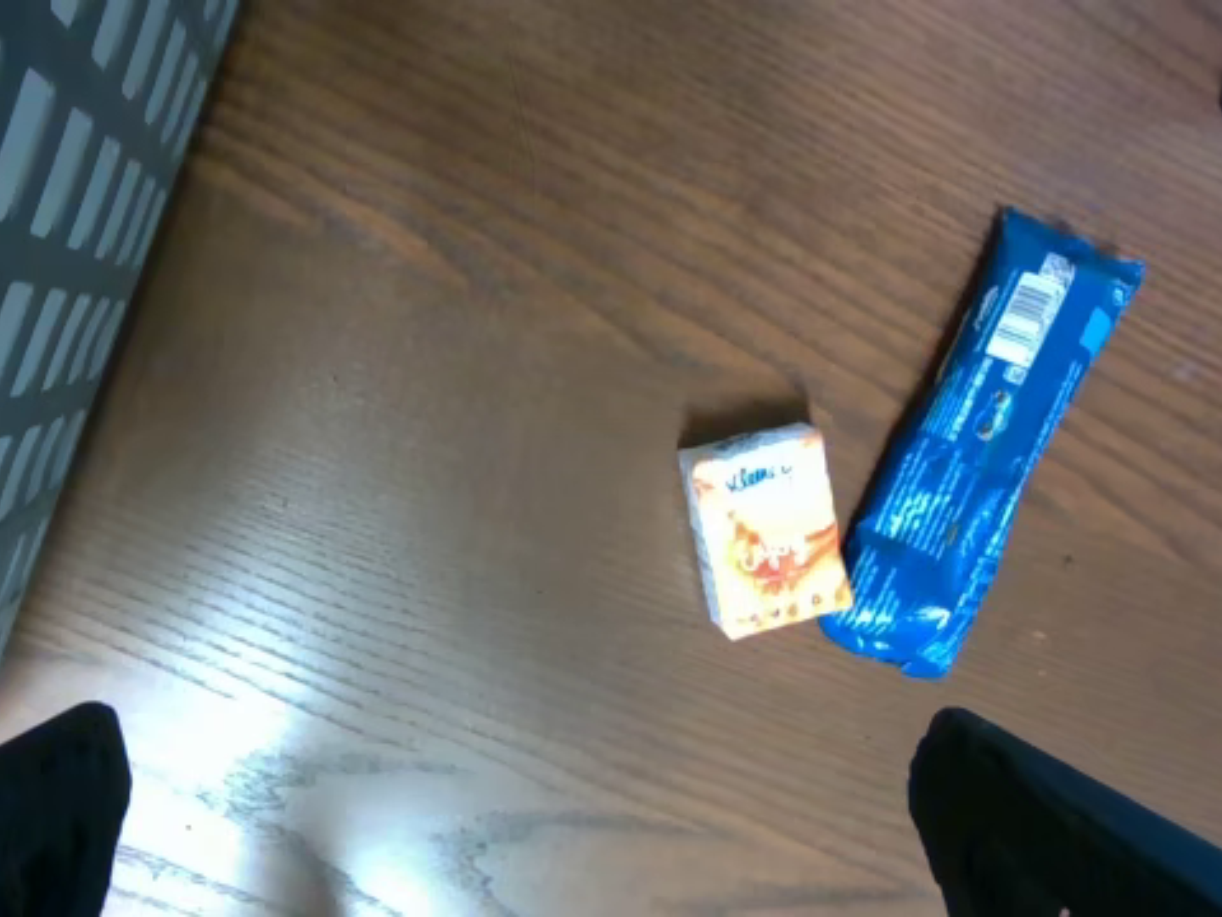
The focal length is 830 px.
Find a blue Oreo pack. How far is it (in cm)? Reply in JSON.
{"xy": [925, 546], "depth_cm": 33.0}
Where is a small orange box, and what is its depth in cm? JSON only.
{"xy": [754, 475], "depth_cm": 31.2}
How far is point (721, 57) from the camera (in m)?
0.324
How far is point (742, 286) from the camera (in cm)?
33.5
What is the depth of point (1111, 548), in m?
0.369
